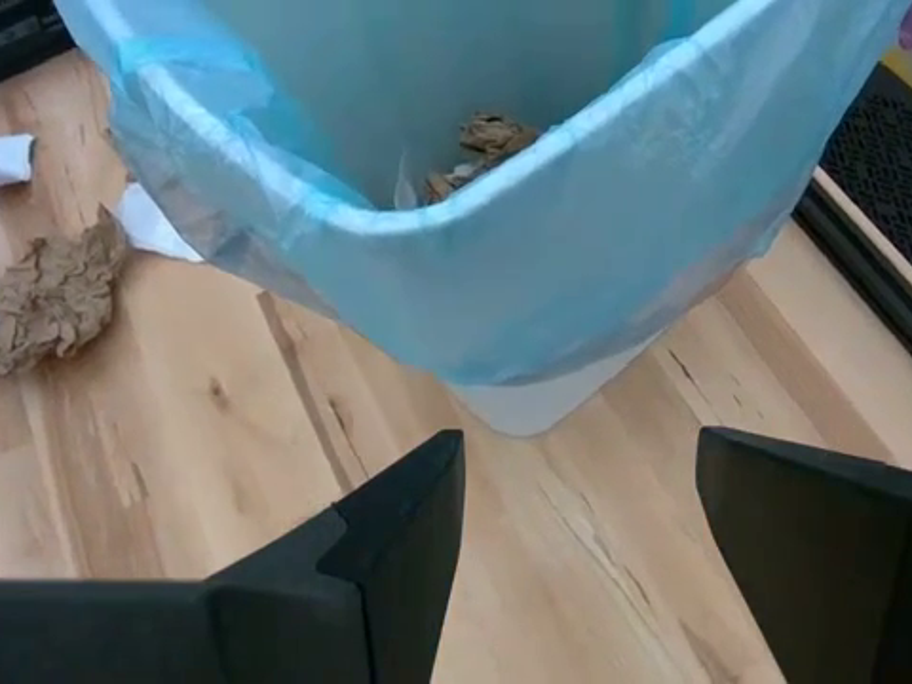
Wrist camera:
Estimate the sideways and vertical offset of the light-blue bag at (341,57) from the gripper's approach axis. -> left 9.3 centimetres; up 8.1 centimetres
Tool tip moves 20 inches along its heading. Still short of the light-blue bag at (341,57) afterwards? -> no
